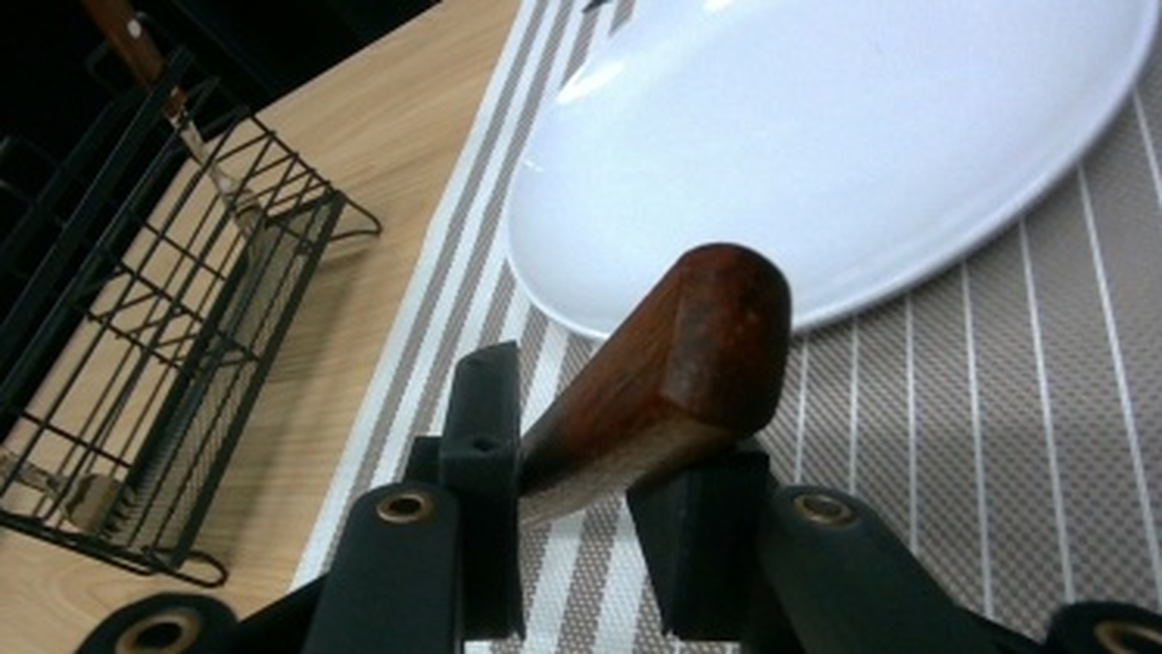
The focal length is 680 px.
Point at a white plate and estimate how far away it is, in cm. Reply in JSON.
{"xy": [839, 132], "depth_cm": 21.7}
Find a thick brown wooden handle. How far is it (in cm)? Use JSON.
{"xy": [674, 390], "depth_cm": 6.3}
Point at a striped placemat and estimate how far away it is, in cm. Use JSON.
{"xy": [973, 409], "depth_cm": 15.5}
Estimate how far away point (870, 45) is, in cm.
22.9
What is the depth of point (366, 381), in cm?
31.2
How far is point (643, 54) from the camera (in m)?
0.296
